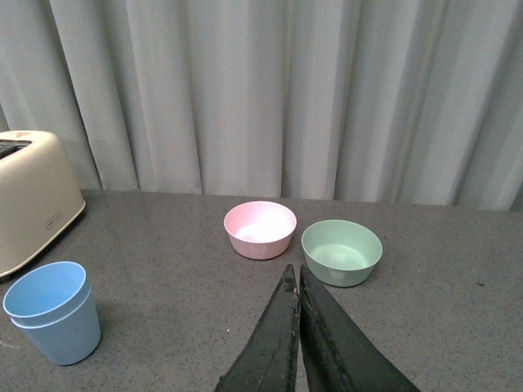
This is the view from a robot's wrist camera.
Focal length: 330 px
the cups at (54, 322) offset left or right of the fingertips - Left: 21.5 centimetres.
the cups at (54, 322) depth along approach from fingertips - 14.0 centimetres.
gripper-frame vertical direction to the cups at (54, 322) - Down.
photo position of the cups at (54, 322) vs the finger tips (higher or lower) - Lower.
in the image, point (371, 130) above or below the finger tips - Above.
